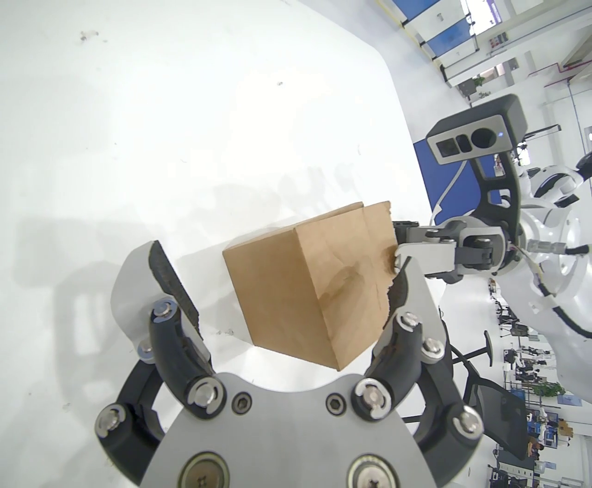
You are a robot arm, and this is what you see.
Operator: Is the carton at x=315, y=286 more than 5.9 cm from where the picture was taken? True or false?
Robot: true
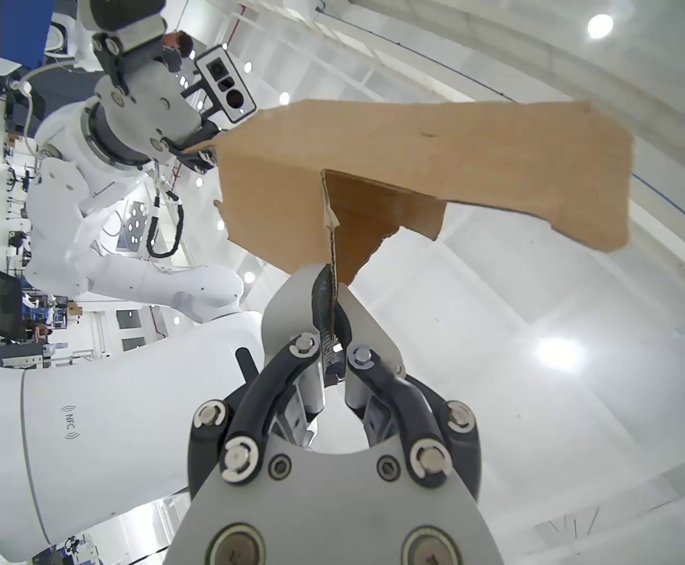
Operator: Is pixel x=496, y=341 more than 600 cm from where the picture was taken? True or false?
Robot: false
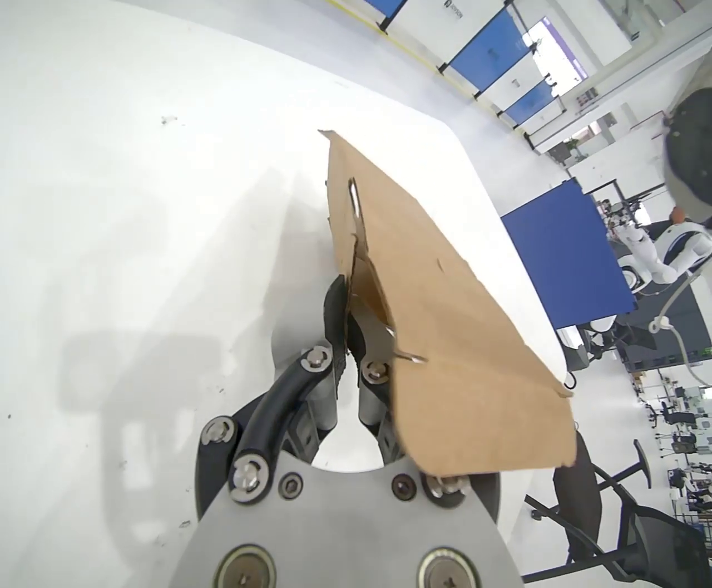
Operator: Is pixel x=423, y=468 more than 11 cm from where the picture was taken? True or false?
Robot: false
